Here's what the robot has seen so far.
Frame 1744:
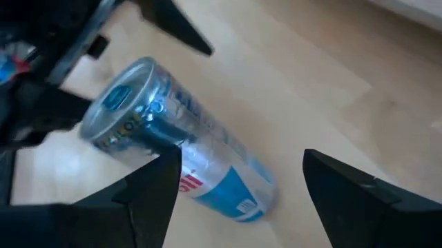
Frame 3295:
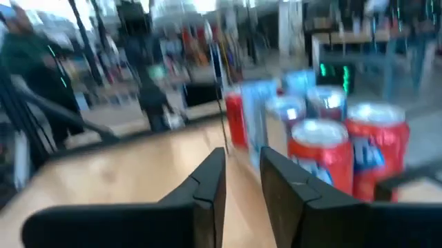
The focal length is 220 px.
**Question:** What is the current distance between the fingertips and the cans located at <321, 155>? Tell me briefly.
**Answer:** Approximately 13.7cm.

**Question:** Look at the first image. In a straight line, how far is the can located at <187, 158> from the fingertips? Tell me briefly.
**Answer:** Around 3.0cm, I'd say.

